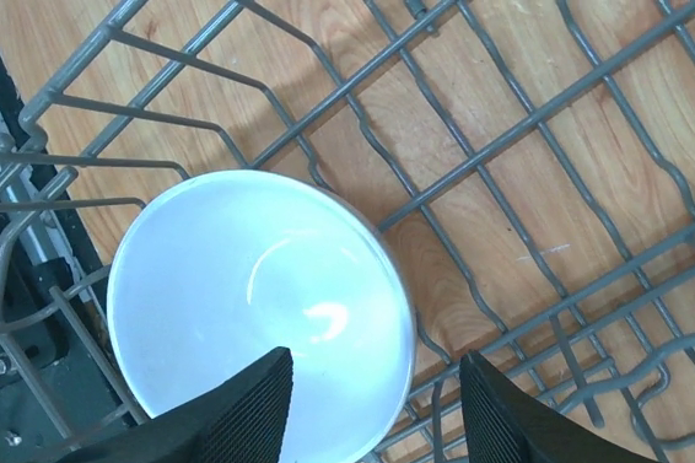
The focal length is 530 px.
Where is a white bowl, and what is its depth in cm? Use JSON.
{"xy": [253, 269], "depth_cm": 23.1}
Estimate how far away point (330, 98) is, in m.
0.223
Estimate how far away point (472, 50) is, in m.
0.213
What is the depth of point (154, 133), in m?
0.259
